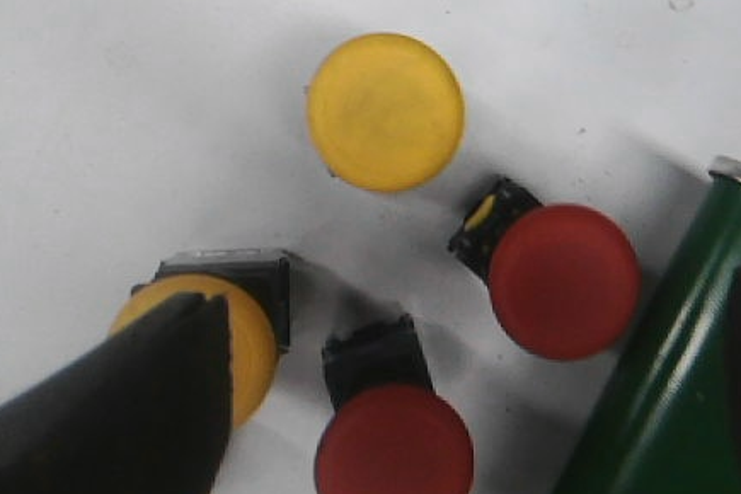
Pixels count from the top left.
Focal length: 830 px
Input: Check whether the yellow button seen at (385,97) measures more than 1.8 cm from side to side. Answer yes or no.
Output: yes
